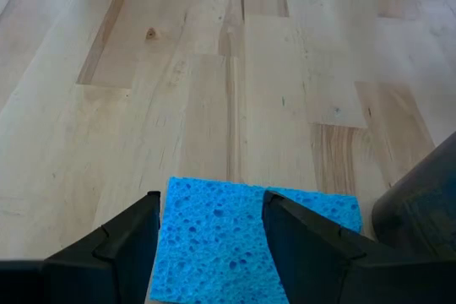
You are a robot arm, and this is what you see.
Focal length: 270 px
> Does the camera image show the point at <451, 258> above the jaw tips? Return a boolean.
false
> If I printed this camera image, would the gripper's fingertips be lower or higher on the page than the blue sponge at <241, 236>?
higher
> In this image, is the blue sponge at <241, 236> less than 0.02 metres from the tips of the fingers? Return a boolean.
false
